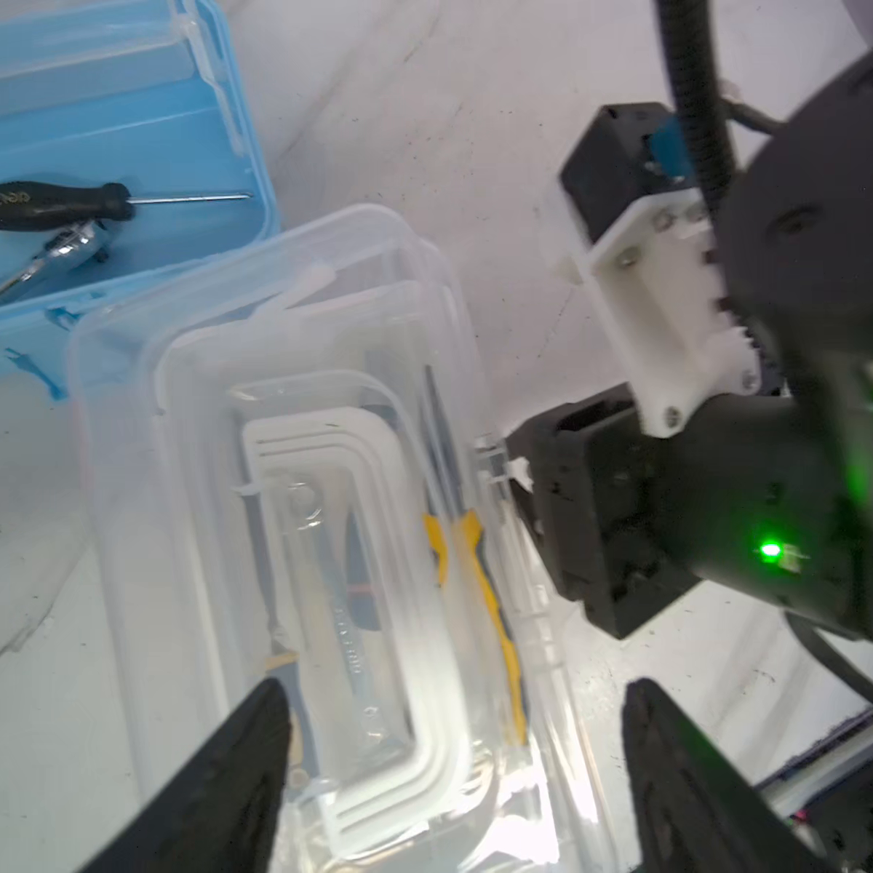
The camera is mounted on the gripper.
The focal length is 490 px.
what sideways move puts the gripper in line with the screwdriver near (11, 204)?
(A) 0.271 m right (B) 0.271 m left
B
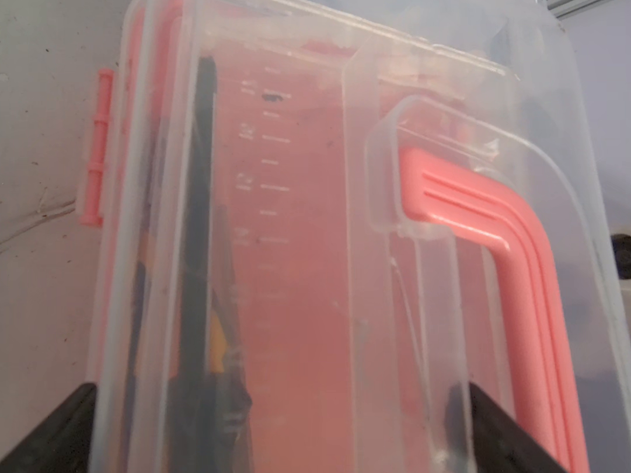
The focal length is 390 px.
what sideways move puts the gripper in line with the pink handle near (529, 293)?
(A) 0.065 m left (B) 0.065 m right
B
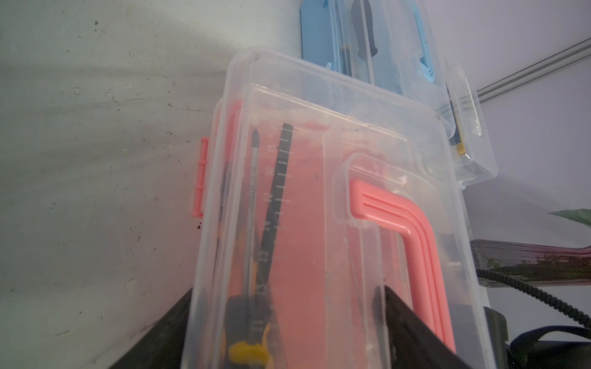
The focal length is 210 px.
what sideways move puts the gripper in line with the handle near (380, 206)?
(A) 0.040 m left (B) 0.040 m right
B
